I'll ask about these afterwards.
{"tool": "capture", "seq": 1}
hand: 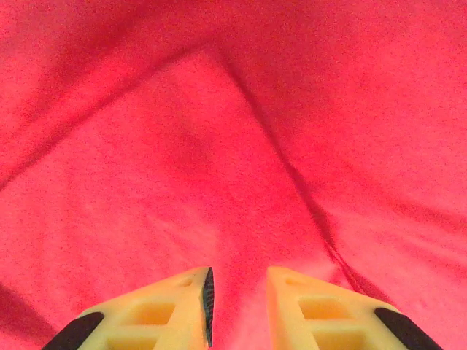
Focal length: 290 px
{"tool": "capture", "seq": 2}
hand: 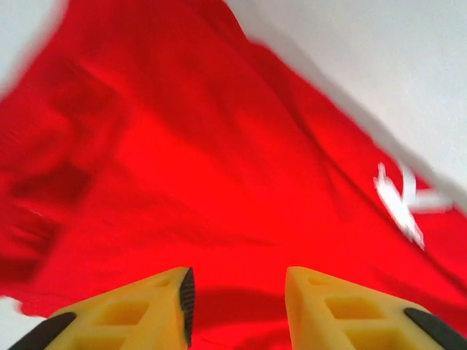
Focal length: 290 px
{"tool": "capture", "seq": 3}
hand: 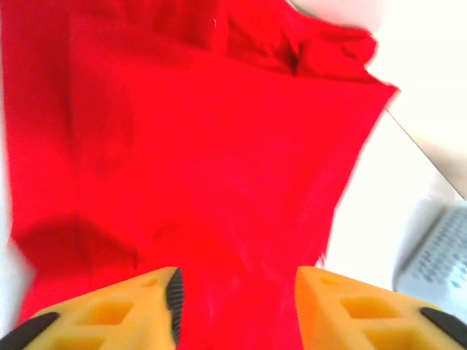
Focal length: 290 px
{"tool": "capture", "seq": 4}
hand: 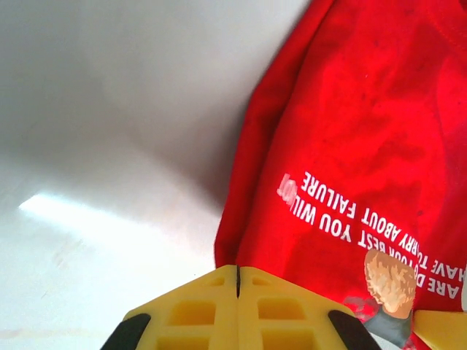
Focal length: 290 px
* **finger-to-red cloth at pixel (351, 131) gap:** 10.0 cm
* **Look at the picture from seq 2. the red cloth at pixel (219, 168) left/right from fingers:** 1.0 cm to the left
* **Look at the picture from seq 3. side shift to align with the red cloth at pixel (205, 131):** 1.9 cm to the left
